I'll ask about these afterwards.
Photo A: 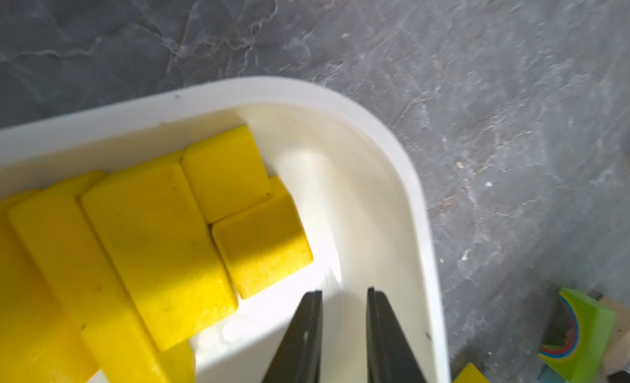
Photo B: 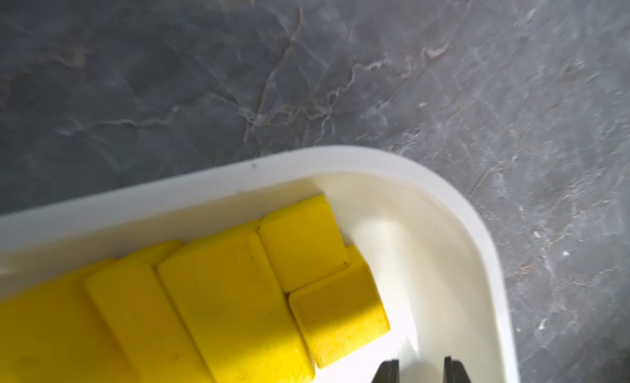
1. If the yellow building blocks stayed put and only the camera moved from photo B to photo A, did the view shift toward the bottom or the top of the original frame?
the bottom
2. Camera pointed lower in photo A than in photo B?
yes
